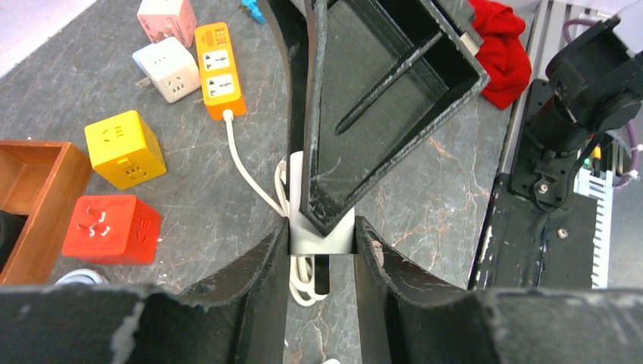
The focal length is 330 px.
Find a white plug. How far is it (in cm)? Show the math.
Pixel: (164, 60)
Edge pixels: (152, 82), (189, 51)
Span in the image = √((189 − 152)² + (82 − 51)²) = 48 px
Actual span ≈ 6.2 cm
Distance = focal length × actual span / span in the image = 330 × 6.2 / 48 = 42.6 cm
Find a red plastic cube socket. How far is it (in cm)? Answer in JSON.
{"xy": [114, 227], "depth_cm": 31.3}
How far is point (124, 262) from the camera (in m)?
0.344
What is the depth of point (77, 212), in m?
0.319
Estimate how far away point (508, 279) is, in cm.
34.7
